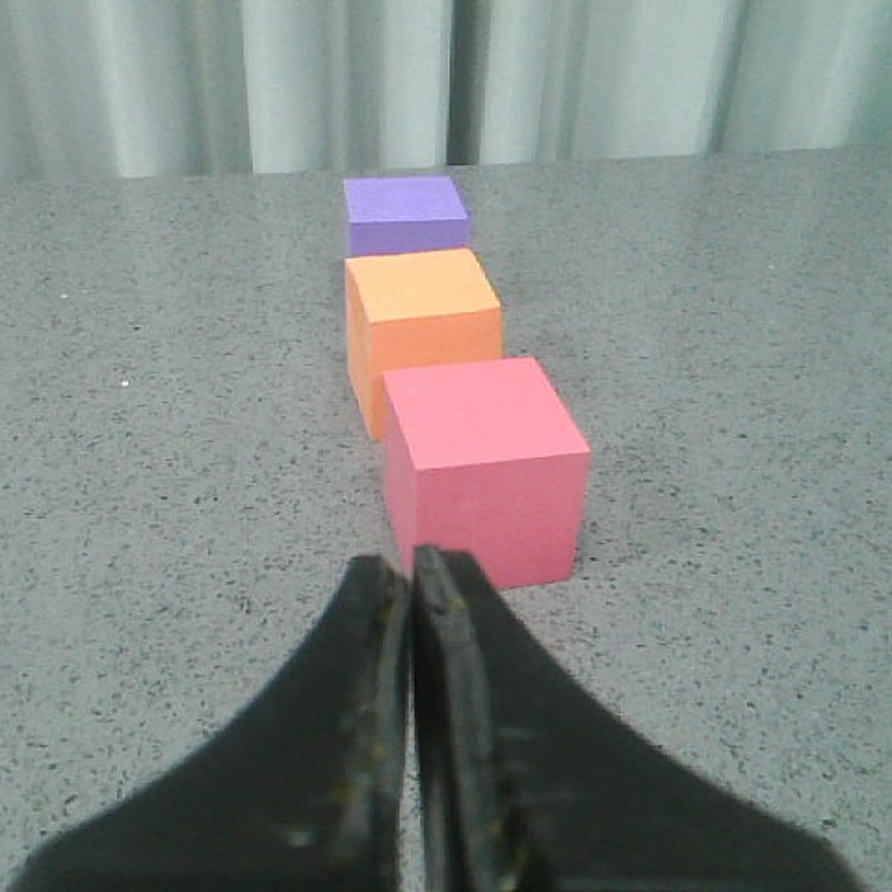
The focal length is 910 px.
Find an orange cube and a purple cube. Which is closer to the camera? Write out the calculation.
Orange cube: at (424, 307), depth ≈ 38.0 cm
Purple cube: at (398, 214), depth ≈ 46.7 cm
Compare the depths: 38.0 < 46.7
Closer to the camera: orange cube
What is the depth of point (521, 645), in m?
0.092
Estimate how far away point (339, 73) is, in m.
0.681
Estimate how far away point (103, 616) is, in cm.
31.9
